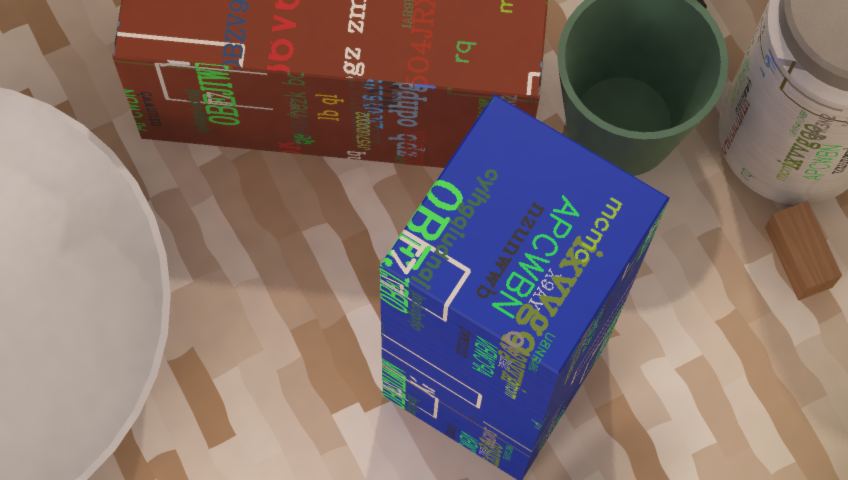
Looking at the spot at column 422, row 221 and the cup located at column 639, row 77, what sits nearer the lens is the spot at column 422, row 221.
Looking at the box located at column 510, row 284 and the spot at column 301, row 133, what sits nearer the lens is the box located at column 510, row 284.
From the lens, the block located at column 803, row 250 is about 82.5 cm away.
The camera's distance to the spot at column 230, row 125 comes out to 82.8 cm.
The distance of the box located at column 510, row 284 from the block located at column 803, row 250 is about 23.2 cm.
The camera depth at the spot at column 9, row 356 is 82.2 cm.
The spot at column 279, row 285 lies at roughly 83.7 cm from the camera.
The distance between the lens and the spot at column 495, row 440 is 77.0 cm.
